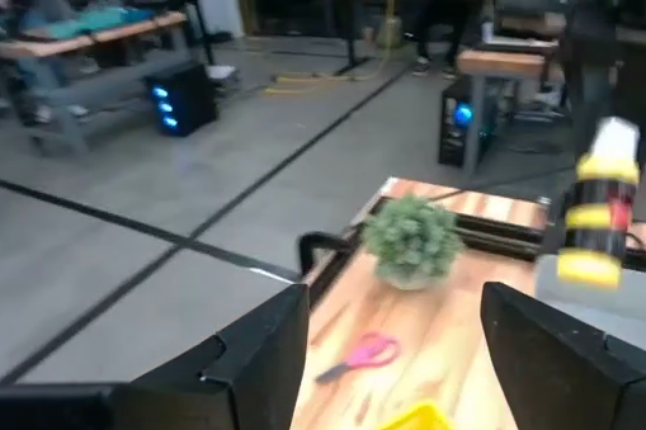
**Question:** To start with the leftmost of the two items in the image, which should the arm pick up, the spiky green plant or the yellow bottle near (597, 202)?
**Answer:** The spiky green plant.

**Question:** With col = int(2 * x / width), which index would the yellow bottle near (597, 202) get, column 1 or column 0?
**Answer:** Column 1.

